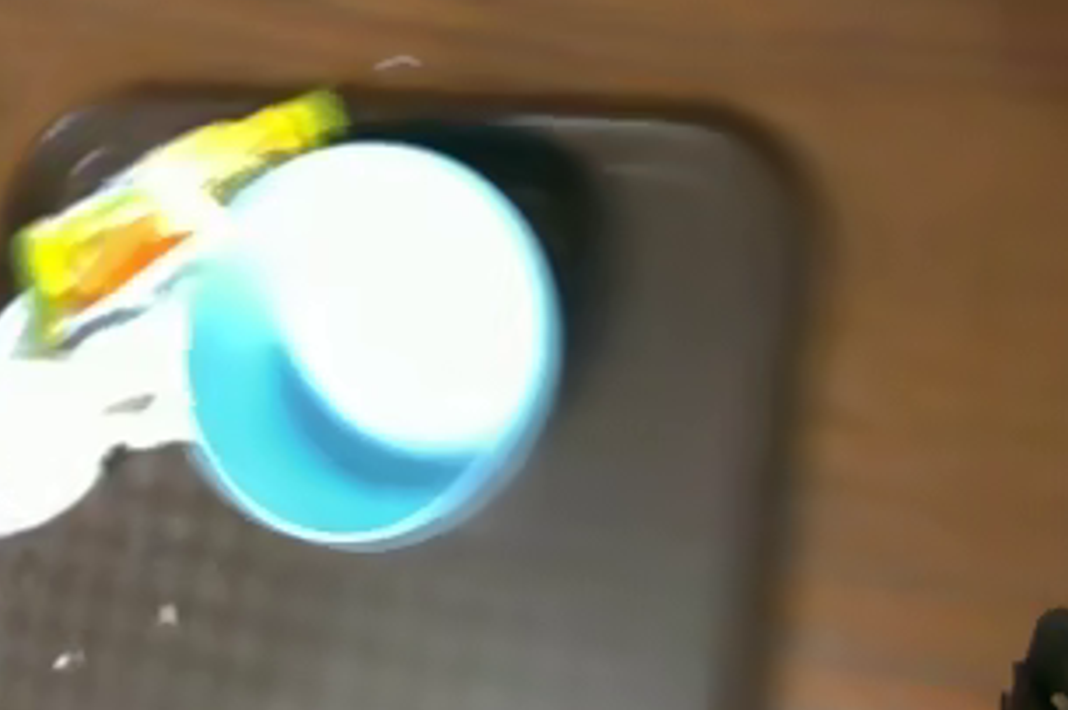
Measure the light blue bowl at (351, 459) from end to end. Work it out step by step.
True span ≈ 12.1 cm
Endpoints: (372, 145), (372, 547)
Span in pixels = 547 - 145 = 402 px
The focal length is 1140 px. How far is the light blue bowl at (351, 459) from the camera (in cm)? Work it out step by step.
Depth = focal length * true span / span in pixels = 1140 * 12.1 / 402 = 34.3 cm
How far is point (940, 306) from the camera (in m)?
0.33
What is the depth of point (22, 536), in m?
0.43
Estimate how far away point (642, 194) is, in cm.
36.4
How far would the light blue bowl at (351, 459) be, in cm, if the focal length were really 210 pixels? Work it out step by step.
Depth = focal length * true span / span in pixels = 210 * 12.1 / 402 = 6.3 cm
